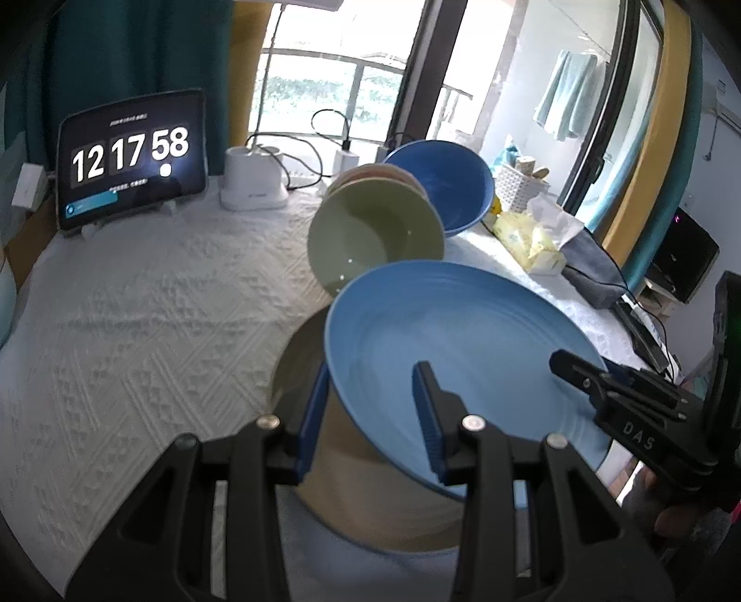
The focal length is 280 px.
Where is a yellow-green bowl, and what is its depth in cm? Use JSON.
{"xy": [374, 222], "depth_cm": 28.9}
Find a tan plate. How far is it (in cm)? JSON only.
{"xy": [353, 490], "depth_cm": 14.3}
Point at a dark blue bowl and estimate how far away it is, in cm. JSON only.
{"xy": [456, 178], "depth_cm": 40.3}
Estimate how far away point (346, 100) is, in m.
1.637
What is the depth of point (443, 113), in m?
1.934
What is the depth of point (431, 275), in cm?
21.8
